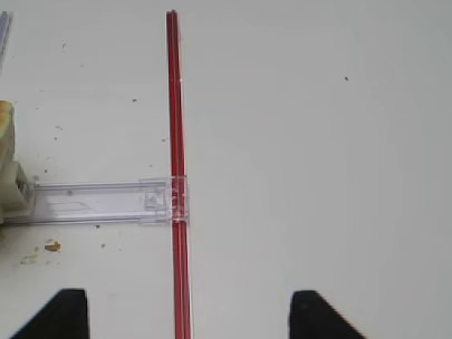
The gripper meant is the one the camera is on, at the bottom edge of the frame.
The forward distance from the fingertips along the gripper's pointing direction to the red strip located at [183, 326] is 0.181 meters.
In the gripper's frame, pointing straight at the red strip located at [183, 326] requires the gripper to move down.
